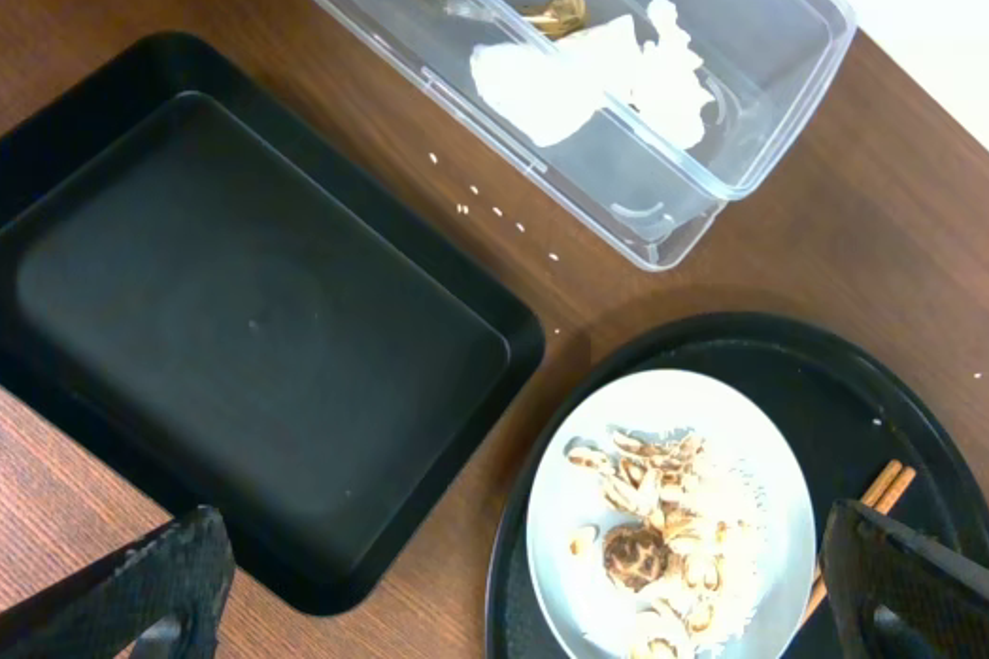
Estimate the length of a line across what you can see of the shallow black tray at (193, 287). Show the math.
True size: about 27.4 cm
Edges: (2, 137), (452, 478)
Apparent size = sqrt((452 - 2)^2 + (478 - 137)^2) = 565 px
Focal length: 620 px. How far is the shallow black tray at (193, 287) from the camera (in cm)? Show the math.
Distance = focal length * true size / apparent size = 620 * 27.4 / 565 = 30.1 cm
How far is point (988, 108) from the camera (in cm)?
52.6
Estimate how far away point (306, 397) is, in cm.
33.2
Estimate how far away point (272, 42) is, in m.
0.38
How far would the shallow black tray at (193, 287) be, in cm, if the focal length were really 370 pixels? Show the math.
Distance = focal length * true size / apparent size = 370 * 27.4 / 565 = 17.9 cm
